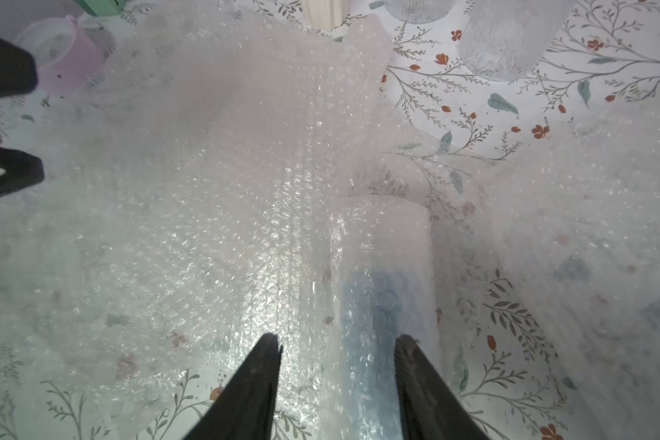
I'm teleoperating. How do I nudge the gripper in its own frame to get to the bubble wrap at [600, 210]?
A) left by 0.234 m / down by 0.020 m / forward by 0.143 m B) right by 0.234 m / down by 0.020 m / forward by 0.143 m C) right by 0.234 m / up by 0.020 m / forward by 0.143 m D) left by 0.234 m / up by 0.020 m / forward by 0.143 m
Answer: B)
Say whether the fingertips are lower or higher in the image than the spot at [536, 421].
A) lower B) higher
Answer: B)
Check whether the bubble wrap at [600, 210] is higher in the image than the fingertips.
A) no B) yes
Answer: B)
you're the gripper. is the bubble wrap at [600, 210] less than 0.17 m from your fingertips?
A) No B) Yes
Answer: A)
